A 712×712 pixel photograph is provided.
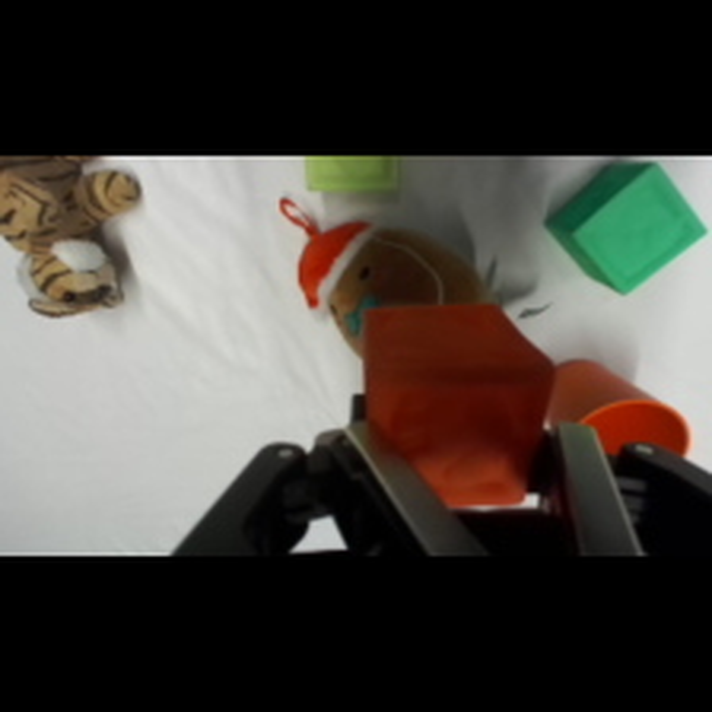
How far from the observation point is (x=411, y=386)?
11.1 centimetres

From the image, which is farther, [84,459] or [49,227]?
[84,459]

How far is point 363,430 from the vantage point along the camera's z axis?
0.359 feet

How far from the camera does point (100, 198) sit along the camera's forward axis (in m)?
0.275

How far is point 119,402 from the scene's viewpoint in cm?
37.6

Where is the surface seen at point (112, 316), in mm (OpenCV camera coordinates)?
(-215, -39, 339)

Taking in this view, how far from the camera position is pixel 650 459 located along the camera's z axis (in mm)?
103

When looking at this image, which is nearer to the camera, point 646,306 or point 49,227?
point 49,227

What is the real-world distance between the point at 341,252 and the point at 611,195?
0.542 ft

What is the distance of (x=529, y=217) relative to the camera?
0.915 ft

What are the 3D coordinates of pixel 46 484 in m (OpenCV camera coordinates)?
(-0.346, 0.138, 0.427)

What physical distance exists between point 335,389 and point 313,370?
0.027 m

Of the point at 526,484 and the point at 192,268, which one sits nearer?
the point at 526,484

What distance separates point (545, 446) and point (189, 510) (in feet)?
1.374

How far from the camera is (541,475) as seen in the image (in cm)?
12.2

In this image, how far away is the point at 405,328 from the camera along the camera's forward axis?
0.452 feet

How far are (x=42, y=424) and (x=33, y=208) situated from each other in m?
0.259
